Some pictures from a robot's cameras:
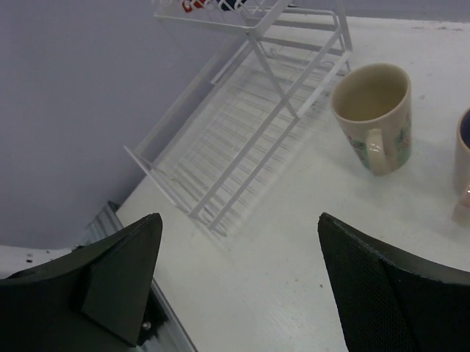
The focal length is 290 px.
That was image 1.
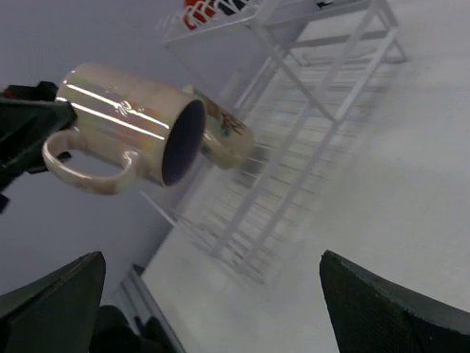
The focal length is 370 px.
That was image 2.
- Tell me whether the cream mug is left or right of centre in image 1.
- Right.
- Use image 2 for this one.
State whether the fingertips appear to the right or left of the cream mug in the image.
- Right.
